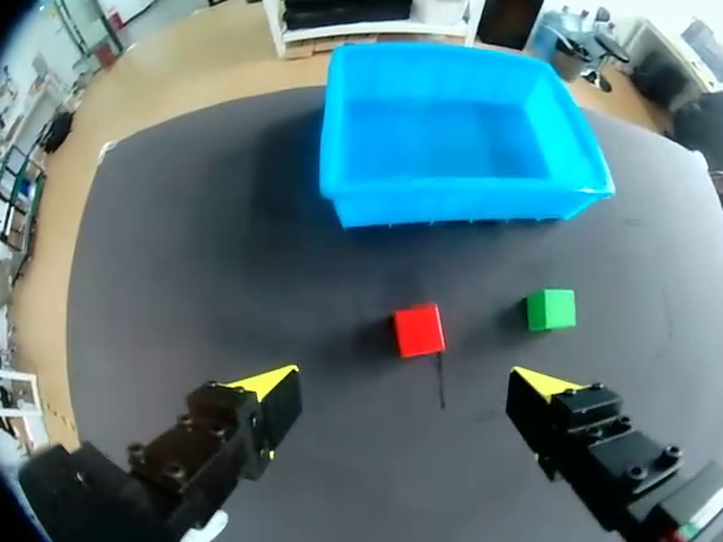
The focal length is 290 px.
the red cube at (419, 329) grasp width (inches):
1.2
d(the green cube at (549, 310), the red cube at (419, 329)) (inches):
4.0
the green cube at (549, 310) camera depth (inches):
7.8
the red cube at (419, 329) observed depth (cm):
18.6
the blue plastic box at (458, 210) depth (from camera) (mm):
217
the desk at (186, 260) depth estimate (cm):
21.0
